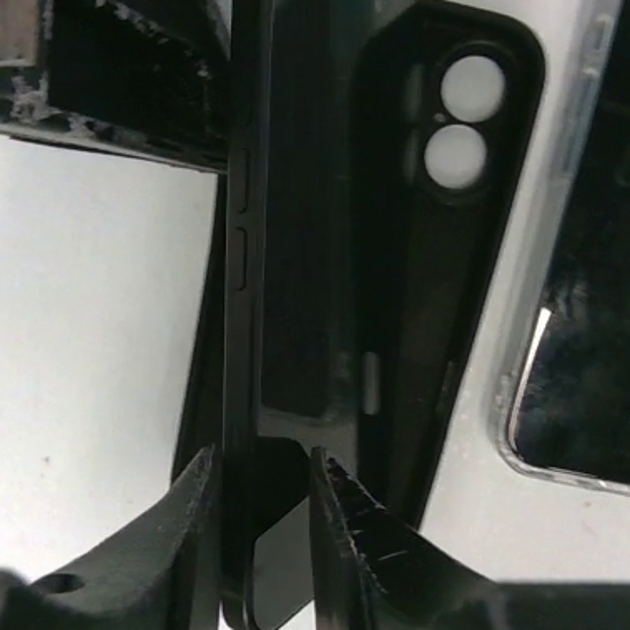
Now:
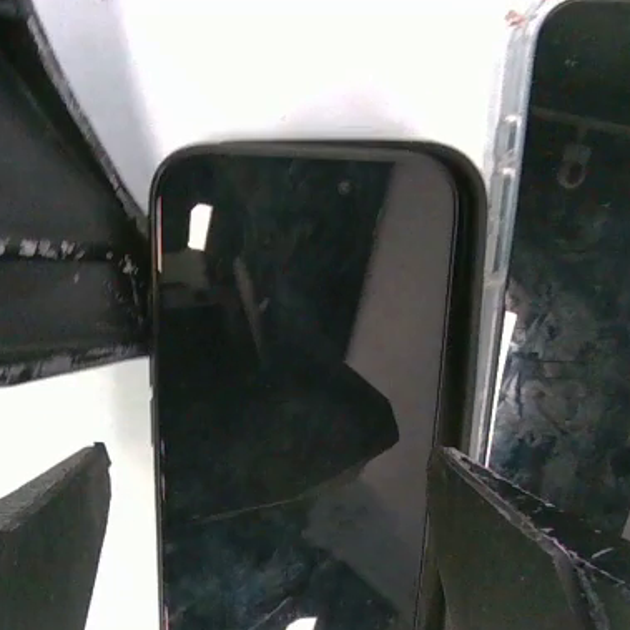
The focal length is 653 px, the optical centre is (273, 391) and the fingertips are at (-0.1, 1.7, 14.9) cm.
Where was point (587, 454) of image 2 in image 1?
[628, 363]
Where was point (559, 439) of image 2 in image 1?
[604, 345]
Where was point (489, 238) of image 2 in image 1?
[560, 129]
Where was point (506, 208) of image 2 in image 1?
[583, 110]
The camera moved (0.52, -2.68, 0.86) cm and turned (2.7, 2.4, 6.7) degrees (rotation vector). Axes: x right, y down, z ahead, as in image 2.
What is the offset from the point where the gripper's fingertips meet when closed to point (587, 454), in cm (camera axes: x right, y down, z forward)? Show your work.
Same point in image 1: (628, 363)
Lens distortion: small
Without the rotation = (628, 363) rotated by (-2.7, -2.4, -6.7) degrees = (589, 355)
Parallax in y = 355 − 454 = -99 px
Pixels from centre = 355 − 391 = -36 px
Depth = (focal length × move down − pixels from centre × move ahead) / parallax = (653 × (-2.68) − (-36) × 0.86) / (-99) = (-1750.04 − (-30.96)) / (-99) = -1719.08 / (-99) = 17.4 cm
Right of the camera = (x − centre x) × depth / focal length = (587 − 273) × 17.4 / 653 = 8.4 cm
Down from the camera = (y − centre y) × depth / focal length = (454 − 391) × 17.4 / 653 = 1.7 cm
From the fingertips = (right, down, depth) − fingertips = (8.4, 1.7, 17.4) − (-0.1, 1.7, 14.9) = (8.5, 0.0, 2.5) cm
Would closing now pinch that exact spot? no
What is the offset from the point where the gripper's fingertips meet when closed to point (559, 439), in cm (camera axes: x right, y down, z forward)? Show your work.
Same point in image 1: (604, 345)
Lens distortion: small
Without the rotation = (604, 345) rotated by (-2.7, -2.4, -6.7) degrees = (564, 341)
Parallax in y = 341 − 439 = -98 px
Pixels from centre = 341 − 391 = -50 px
Depth = (focal length × move down − pixels from centre × move ahead) / parallax = (653 × (-2.68) − (-50) × 0.86) / (-98) = (-1750.04 − (-43)) / (-98) = -1707.04 / (-98) = 17.4 cm
Right of the camera = (x − centre x) × depth / focal length = (559 − 273) × 17.4 / 653 = 7.6 cm
Down from the camera = (y − centre y) × depth / focal length = (439 − 391) × 17.4 / 653 = 1.3 cm
From the fingertips = (right, down, depth) − fingertips = (7.6, 1.3, 17.4) − (-0.1, 1.7, 14.9) = (7.7, -0.4, 2.5) cm
Would closing now pinch that exact spot? no
